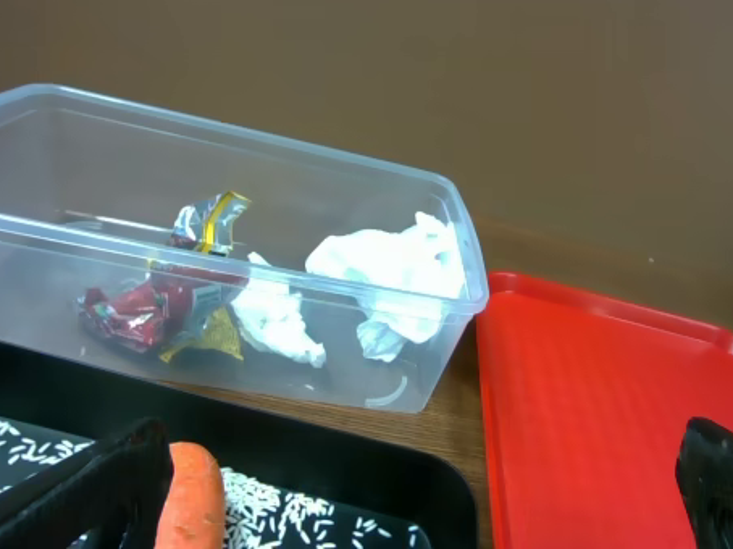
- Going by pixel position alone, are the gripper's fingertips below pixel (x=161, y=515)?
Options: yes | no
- no
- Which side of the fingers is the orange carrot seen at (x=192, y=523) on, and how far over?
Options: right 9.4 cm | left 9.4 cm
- left 9.4 cm
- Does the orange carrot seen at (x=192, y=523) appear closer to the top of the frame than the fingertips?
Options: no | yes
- no
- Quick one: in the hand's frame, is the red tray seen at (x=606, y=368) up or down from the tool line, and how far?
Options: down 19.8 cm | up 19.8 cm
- down 19.8 cm
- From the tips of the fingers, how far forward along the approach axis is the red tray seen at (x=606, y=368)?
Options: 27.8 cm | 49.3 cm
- 27.8 cm
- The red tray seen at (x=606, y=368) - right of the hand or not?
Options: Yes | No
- Yes
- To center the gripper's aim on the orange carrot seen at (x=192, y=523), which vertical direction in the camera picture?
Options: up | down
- down
